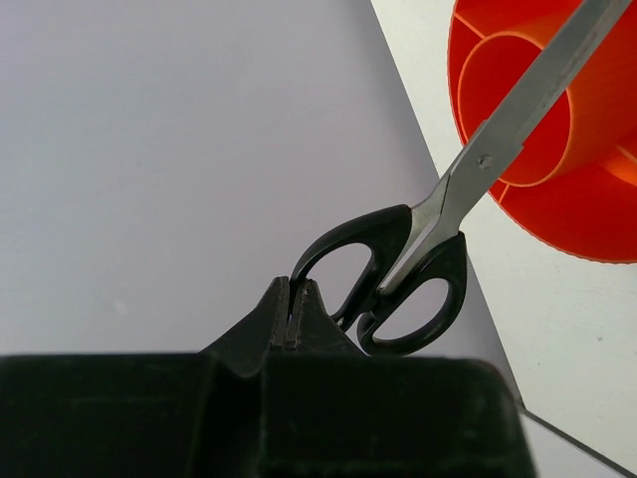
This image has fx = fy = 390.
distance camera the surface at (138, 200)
46.0 centimeters
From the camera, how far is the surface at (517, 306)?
41.2 centimeters
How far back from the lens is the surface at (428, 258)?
13.8 centimeters
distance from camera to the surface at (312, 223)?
48.7 centimeters
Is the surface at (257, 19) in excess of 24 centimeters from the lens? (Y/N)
Y
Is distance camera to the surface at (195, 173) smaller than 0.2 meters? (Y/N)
N
